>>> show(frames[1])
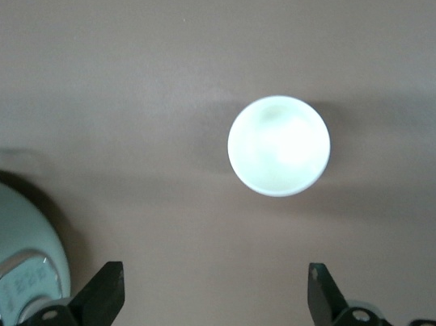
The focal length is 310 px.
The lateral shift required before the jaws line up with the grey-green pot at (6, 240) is 21.3cm left.
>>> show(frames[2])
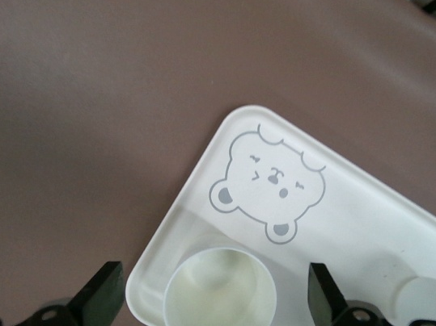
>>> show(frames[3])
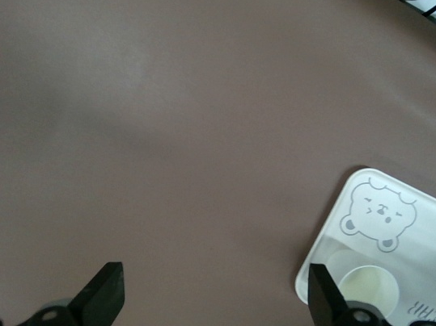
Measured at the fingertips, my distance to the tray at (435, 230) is 42.0cm.
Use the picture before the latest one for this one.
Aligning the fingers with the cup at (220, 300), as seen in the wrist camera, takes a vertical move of 6.7cm down.
